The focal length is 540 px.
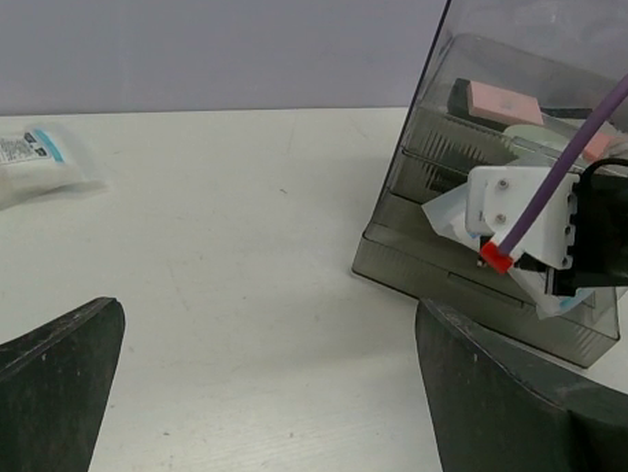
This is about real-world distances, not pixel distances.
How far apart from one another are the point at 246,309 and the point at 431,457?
19.9 centimetres

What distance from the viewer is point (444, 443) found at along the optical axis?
124 millimetres

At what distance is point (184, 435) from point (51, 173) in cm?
29.8

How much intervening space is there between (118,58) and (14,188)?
205mm

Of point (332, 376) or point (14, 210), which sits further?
point (14, 210)

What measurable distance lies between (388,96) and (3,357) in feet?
2.444

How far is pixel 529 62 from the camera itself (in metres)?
0.538

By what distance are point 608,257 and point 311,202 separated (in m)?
0.335

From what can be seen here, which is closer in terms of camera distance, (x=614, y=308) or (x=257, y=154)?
(x=614, y=308)

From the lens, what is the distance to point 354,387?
1.483 feet

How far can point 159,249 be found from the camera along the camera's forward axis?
522 millimetres

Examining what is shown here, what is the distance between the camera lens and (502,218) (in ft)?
1.036

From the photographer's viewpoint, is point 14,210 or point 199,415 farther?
point 14,210

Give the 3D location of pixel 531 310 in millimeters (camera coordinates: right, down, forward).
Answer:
(195, 67, 492)

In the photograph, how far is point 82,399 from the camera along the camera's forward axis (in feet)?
0.391

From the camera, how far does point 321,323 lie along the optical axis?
0.494 m

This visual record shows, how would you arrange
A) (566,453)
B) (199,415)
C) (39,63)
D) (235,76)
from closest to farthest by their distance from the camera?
(566,453), (199,415), (39,63), (235,76)

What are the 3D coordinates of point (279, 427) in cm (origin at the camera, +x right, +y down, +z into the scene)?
(-2.7, 14.9, 41.4)

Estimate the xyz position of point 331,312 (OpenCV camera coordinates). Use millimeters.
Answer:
(16, 71, 506)

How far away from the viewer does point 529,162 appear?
1.494ft

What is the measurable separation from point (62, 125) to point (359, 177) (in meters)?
0.353

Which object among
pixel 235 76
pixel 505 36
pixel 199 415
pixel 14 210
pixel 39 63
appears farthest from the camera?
pixel 235 76

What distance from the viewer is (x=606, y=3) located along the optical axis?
41.3 cm
